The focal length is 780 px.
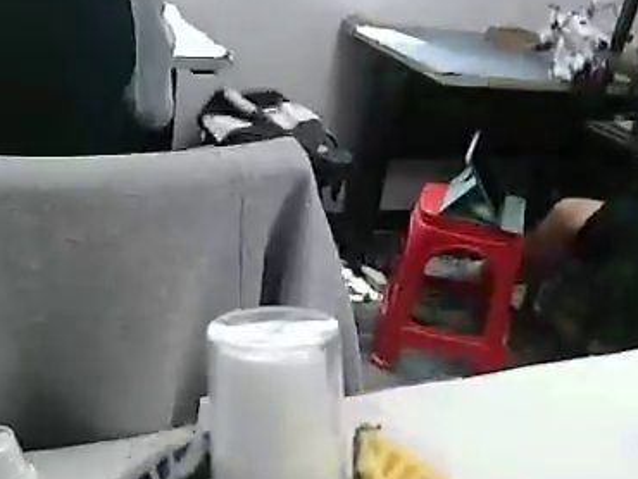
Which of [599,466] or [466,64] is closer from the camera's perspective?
[599,466]

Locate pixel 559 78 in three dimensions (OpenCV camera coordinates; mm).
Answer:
(611, -407, 2036)

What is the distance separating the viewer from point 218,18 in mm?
2086

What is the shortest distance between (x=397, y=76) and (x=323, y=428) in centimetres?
209.2

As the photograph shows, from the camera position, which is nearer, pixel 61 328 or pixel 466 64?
pixel 61 328

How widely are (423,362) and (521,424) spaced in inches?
46.82

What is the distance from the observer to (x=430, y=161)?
2212 millimetres

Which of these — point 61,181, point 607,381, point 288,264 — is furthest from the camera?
point 607,381

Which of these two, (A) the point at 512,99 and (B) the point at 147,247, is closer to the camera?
(B) the point at 147,247

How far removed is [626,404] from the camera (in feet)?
2.32

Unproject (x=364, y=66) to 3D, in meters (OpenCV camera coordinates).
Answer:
(0.133, -0.505, 2.326)

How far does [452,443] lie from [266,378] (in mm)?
540

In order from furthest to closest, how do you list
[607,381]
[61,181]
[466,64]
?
1. [466,64]
2. [607,381]
3. [61,181]

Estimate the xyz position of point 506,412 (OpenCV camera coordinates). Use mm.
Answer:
(160, 148, 662)

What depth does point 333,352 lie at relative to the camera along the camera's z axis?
0.371 feet

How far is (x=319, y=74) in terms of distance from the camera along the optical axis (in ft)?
7.46

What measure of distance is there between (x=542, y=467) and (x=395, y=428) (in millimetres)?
117

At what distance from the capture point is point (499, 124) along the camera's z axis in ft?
7.30

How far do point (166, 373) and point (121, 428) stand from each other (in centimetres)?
5.2

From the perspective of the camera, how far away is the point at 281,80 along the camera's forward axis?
2.23 m

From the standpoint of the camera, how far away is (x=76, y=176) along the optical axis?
1.584ft

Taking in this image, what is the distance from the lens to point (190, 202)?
523mm

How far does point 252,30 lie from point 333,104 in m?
0.33
